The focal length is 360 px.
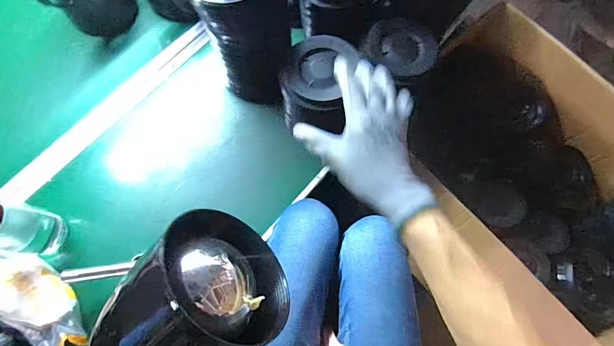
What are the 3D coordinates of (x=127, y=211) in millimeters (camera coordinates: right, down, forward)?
(-285, 60, 572)

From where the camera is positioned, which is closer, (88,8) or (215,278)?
(215,278)

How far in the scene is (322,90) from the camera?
0.51 metres

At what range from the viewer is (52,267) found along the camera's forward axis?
539 mm

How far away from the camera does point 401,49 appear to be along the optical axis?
1.795 ft

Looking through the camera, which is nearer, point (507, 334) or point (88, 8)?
point (507, 334)

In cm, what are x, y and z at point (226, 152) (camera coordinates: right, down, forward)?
(-13.9, -3.6, 62.0)

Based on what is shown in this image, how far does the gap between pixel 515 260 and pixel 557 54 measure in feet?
1.63

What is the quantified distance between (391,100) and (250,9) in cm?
26.4

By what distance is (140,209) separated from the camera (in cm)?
57.8

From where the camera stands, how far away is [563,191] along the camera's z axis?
836 millimetres

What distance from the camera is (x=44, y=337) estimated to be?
0.48 m

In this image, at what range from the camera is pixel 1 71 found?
74.3 cm

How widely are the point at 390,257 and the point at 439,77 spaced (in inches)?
21.94

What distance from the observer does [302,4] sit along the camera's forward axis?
1.935ft

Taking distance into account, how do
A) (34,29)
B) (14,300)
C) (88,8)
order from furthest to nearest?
1. (34,29)
2. (88,8)
3. (14,300)

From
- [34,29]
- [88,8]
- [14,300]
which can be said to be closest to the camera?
[14,300]

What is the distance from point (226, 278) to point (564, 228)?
841mm

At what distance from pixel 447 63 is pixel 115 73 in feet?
2.41

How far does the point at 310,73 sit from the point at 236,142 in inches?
7.50

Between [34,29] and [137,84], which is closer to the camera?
[137,84]

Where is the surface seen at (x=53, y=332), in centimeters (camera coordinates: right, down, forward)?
(-33.1, 20.7, 47.4)

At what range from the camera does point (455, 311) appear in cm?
33.9
